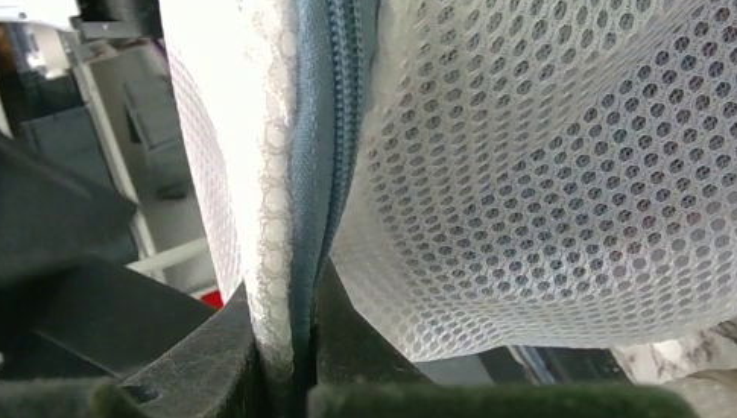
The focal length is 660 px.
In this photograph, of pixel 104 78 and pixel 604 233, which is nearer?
pixel 604 233

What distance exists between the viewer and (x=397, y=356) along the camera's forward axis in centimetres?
8.6

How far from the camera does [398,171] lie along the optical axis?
0.127m

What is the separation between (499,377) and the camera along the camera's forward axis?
1.350ft

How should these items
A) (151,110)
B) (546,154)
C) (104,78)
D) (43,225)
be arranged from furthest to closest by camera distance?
1. (104,78)
2. (151,110)
3. (43,225)
4. (546,154)

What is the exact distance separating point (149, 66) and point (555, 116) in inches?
102.13

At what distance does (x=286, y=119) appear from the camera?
0.268 feet

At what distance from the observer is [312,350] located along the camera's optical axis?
93mm

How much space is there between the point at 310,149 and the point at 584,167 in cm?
7.3

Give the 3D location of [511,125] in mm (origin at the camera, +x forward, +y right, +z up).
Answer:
(125, 27, 16)

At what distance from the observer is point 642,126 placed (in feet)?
0.434

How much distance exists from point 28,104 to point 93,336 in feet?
7.698

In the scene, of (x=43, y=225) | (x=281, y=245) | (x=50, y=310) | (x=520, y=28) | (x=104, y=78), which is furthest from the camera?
(x=104, y=78)

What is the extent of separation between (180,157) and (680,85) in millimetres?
2302

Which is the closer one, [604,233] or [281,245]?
[281,245]

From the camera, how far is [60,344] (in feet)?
0.783

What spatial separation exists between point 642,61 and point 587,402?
0.348 feet

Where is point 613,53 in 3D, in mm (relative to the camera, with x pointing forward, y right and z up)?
(120, 44, 28)

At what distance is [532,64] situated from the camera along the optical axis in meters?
0.116

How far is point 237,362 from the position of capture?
0.276ft

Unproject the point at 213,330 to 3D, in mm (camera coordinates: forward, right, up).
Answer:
(96, -23, -18)

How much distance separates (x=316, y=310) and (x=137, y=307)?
163mm

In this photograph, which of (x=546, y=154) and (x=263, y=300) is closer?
(x=263, y=300)
